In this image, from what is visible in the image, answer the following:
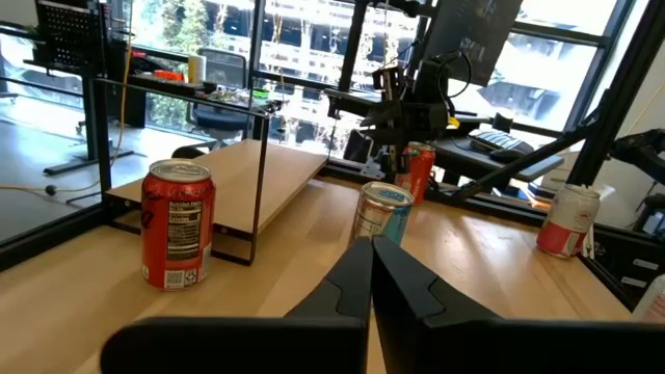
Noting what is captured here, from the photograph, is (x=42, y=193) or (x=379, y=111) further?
(x=42, y=193)

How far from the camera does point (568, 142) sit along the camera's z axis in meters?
0.658

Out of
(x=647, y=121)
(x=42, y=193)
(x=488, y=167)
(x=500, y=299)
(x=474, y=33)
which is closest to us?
(x=500, y=299)

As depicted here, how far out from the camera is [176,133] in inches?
143.39

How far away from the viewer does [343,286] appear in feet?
0.228

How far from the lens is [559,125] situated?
3.073m

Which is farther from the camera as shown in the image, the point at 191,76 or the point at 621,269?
the point at 191,76

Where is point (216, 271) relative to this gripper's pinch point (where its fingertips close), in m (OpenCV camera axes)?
(-0.148, 0.075, 0.279)

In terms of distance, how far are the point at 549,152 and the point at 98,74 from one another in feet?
8.437

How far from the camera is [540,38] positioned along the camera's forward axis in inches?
112.99

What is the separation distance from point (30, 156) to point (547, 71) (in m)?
4.375

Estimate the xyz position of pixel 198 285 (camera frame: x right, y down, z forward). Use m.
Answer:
(-0.148, 0.102, 0.363)

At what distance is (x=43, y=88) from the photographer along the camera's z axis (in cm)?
332.8

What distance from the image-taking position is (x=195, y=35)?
10.533 feet

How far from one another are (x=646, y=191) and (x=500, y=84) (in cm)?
157.8

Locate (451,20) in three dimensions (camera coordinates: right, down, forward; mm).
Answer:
(347, -509, 998)

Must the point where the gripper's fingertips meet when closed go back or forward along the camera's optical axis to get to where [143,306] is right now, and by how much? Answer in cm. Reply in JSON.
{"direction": "forward", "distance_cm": 21.0}

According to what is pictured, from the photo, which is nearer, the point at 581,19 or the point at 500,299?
the point at 500,299

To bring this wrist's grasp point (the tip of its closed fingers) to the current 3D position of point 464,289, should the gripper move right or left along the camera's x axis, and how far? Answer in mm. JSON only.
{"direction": "right", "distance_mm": 164}

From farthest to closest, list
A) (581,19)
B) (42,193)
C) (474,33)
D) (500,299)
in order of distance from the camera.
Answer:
(581,19), (42,193), (474,33), (500,299)

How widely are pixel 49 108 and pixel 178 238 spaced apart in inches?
166.78

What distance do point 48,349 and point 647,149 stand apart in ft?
2.972

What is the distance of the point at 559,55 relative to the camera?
2.890 metres

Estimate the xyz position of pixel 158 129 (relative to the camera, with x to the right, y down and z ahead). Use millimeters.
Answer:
(-1938, -670, 3665)

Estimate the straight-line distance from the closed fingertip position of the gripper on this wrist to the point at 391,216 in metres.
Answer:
0.223

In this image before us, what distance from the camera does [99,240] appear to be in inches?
15.73

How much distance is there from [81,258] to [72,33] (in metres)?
2.402
